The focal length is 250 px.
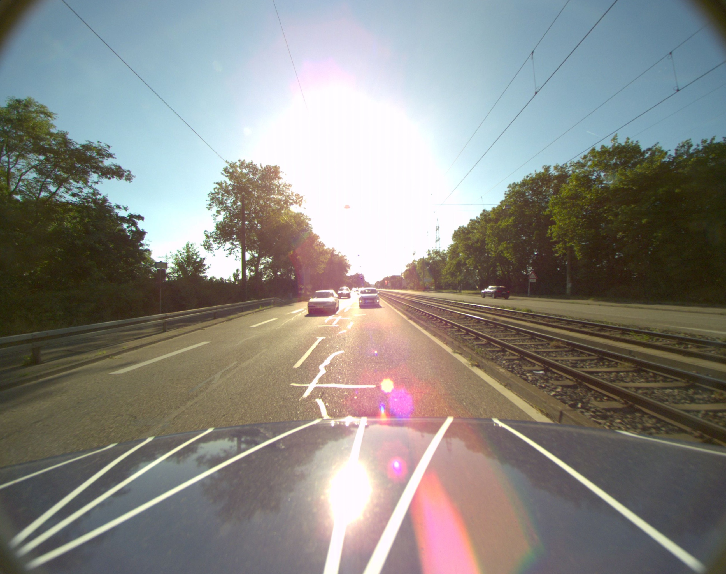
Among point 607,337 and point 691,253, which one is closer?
point 607,337

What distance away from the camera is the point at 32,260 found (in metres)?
13.6

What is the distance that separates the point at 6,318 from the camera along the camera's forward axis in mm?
7980

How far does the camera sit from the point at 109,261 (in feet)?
47.1

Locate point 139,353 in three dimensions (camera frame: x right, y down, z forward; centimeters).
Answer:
(-630, 178, 713)

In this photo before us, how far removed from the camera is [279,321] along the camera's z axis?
1304 centimetres

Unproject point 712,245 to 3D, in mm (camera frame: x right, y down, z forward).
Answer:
(23771, -3039, 17400)

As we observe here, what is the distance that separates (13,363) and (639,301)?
35.0 m

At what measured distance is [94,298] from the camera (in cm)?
1049

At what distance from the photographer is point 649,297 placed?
20.8 meters

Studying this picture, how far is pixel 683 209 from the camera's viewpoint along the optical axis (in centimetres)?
1748

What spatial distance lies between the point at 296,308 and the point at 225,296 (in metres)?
5.95

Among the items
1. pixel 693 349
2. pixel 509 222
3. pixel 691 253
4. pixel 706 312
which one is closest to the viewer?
pixel 693 349

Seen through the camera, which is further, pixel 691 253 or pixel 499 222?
pixel 499 222

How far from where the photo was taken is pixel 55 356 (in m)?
6.37

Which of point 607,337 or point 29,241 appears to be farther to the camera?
point 29,241

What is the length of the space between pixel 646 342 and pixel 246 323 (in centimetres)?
1492

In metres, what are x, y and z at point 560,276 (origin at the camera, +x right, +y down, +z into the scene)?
(24.66, -1.65, 32.11)

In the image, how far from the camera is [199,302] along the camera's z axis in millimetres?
17821

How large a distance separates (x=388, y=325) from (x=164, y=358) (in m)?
7.76

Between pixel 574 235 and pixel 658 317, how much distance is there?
1444cm

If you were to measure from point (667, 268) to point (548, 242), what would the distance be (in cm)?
1301

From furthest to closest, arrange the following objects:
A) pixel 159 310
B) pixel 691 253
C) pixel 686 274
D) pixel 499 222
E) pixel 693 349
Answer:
pixel 499 222, pixel 686 274, pixel 691 253, pixel 159 310, pixel 693 349
